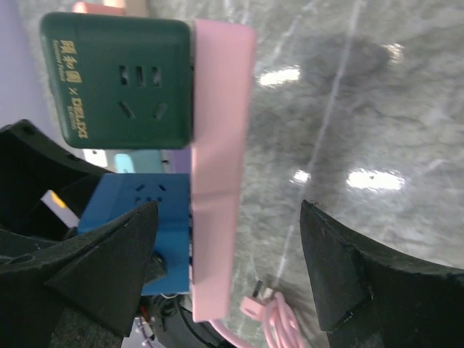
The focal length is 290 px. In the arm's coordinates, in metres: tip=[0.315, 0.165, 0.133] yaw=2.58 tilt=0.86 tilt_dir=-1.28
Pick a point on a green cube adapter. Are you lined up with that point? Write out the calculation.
Green cube adapter: pixel (120, 80)
Where the gripper would land if lowered straight down: (232, 205)
Gap right in the image ≈ -0.021 m
Gap up in the image ≈ 0.065 m
Image right, in the arm's axes = (cos(yaw), sin(yaw)) = (cos(2.58), sin(2.58)) = (-0.846, 0.533)
Image up, in the arm's axes = (-sin(yaw), cos(yaw)) = (-0.533, -0.846)
Move = gap right × image right + gap up × image up = -0.021 × (-0.846, 0.533) + 0.065 × (-0.533, -0.846) = (-0.017, -0.066) m
Target = tip + move = (0.315, 0.165) + (-0.017, -0.066) = (0.298, 0.099) m
Length of the move = √((-0.017)² + (-0.066)²) = 0.068 m
Lined up (within 0.02 m)? 0.068 ≥ 0.02, so no
